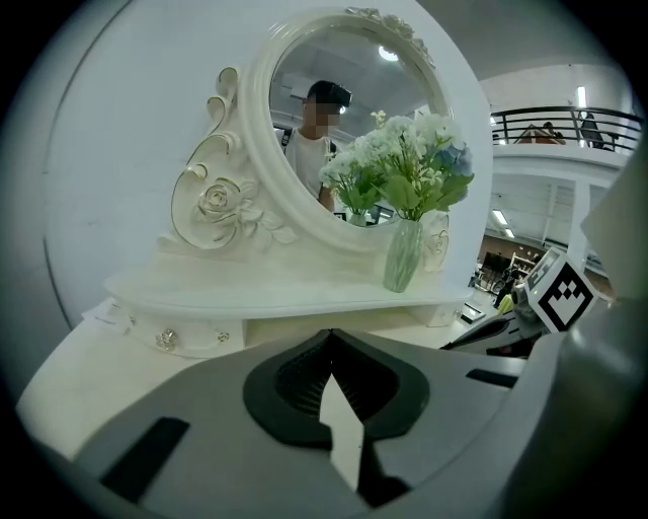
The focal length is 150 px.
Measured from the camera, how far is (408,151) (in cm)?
14.9

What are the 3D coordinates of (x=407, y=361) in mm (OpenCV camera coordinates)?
(40, 52, 62)

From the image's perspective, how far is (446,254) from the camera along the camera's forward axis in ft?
1.369

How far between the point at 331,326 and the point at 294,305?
0.465 ft

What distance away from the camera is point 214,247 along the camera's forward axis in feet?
0.699

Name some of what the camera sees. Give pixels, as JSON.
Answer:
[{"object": "big round mirror", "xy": [344, 123]}]

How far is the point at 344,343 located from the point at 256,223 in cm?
21.7

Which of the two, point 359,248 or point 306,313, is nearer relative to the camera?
point 306,313

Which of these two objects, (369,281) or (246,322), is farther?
(369,281)

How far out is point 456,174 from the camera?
7.08 inches

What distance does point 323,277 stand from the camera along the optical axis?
0.882 feet

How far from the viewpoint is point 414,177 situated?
6.48 inches

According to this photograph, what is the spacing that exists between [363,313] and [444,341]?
0.199 metres

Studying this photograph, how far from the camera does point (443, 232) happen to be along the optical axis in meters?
0.388

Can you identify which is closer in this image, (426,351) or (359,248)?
(426,351)

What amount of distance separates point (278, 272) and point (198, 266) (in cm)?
13.3

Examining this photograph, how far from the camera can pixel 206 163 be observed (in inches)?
6.88

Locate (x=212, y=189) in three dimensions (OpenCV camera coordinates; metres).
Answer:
(-0.163, -0.098, 0.179)
